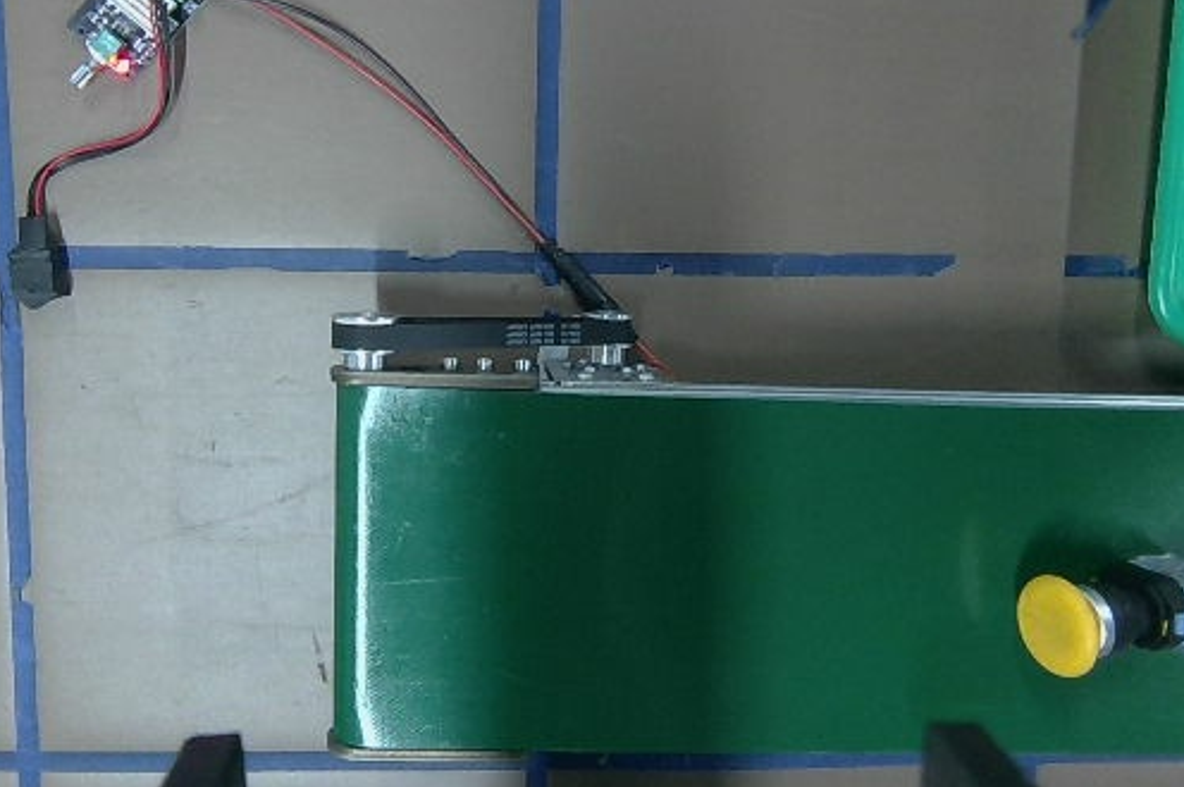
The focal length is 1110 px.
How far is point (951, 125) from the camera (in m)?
0.49
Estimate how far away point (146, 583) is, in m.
0.51
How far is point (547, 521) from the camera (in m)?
0.43
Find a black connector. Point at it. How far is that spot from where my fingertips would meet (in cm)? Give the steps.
Where the fingertips would meet: pixel (574, 754), depth: about 16.0 cm
Black connector: pixel (39, 258), depth: about 47.4 cm
Ahead = object depth - fingertip depth = 47.4 - 16.0 = 31.4 cm
Right of the fingertips: about -20.5 cm
Down from the fingertips: about -10.0 cm
Distance = sqrt(ahead^2 + right^2 + down^2) = sqrt(31.4^2 + (-20.5)^2 + (-10.0)^2) = 38.8 cm
